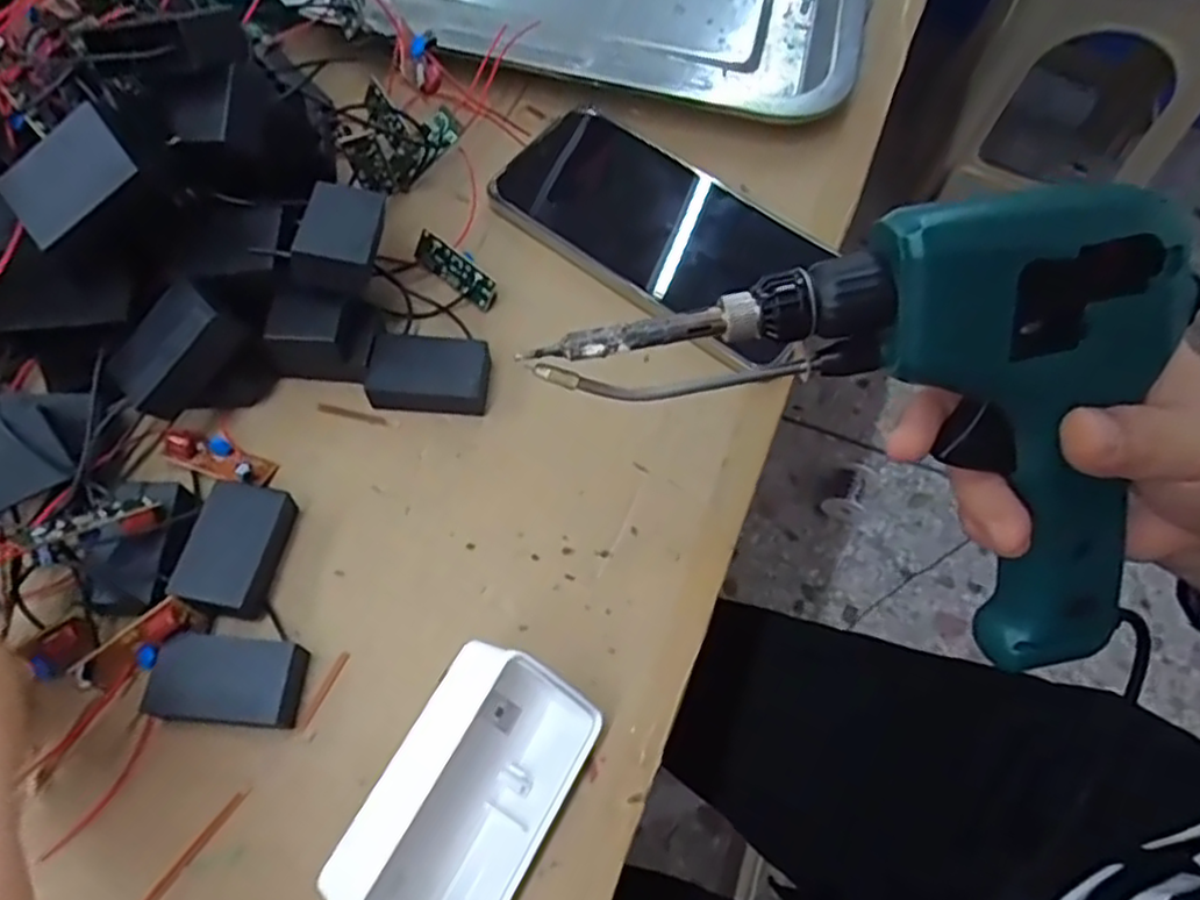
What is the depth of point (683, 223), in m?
0.367
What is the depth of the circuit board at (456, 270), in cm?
36.0
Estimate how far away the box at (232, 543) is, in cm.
30.2
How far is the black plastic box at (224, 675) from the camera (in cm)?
28.5
